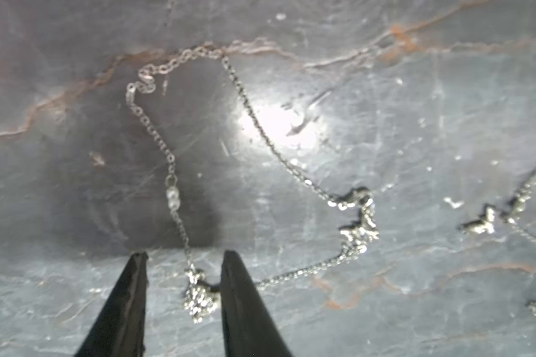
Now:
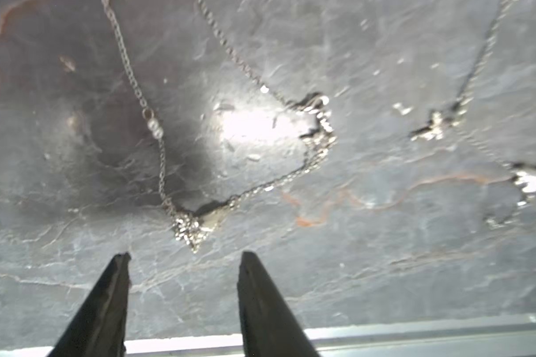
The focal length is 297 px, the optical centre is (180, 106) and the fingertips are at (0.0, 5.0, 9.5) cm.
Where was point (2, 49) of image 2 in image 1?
[28, 144]
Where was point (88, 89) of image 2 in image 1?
[117, 182]
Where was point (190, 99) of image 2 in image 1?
[224, 192]
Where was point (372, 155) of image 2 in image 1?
[415, 246]
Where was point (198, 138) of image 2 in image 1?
[230, 228]
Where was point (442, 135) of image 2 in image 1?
[494, 229]
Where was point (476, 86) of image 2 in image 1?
out of view
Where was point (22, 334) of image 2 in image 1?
out of view
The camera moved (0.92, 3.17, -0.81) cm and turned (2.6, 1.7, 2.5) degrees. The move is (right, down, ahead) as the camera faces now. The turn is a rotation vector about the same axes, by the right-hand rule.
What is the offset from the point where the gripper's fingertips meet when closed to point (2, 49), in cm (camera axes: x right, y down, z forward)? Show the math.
Match in image 1: (28, 144)
Lens distortion: small
Without the rotation = (28, 144) rotated by (-2.6, -1.7, -2.5) degrees = (18, 165)
Shift in y = 165 − 49 = 116 px
Pixels from centre = 165 − 106 = 59 px
Depth = (focal length × move down − pixels from centre × move ahead) ÷ shift = (297 × 3.17 − 59 × (-0.81)) ÷ 116 = (941.49 − (-47.79)) ÷ 116 = 989.28 ÷ 116 = 8.5 cm
Right of the camera = (x − centre x) × depth ÷ focal length = (2 − 180) × 8.5 ÷ 297 = -5.1 cm
Down from the camera = (y − centre y) × depth ÷ focal length = (49 − 106) × 8.5 ÷ 297 = -1.6 cm
Offset = (right, down, depth) − fingertips = (-5.1, -1.6, 8.5) − (0.0, 5.0, 9.5) = (-5.1, -6.6, -1.0) cm
Would the fingertips close on that exact spot? no
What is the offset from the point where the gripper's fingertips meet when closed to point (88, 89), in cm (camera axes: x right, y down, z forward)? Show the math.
Match in image 1: (117, 182)
Lens distortion: small
Without the rotation = (117, 182) rotated by (-2.6, -1.7, -2.5) degrees = (111, 200)
Shift in y = 200 − 89 = 111 px
Pixels from centre = 200 − 106 = 94 px
Depth = (focal length × move down − pixels from centre × move ahead) ÷ shift = (297 × 3.17 − 94 × (-0.81)) ÷ 111 = (941.49 − (-76.14)) ÷ 111 = 1017.63 ÷ 111 = 9.2 cm
Right of the camera = (x − centre x) × depth ÷ focal length = (88 − 180) × 9.2 ÷ 297 = -2.8 cm
Down from the camera = (y − centre y) × depth ÷ focal length = (89 − 106) × 9.2 ÷ 297 = -0.5 cm
Offset = (right, down, depth) − fingertips = (-2.8, -0.5, 9.2) − (0.0, 5.0, 9.5) = (-2.8, -5.5, -0.3) cm
Would the fingertips close on that exact spot? no
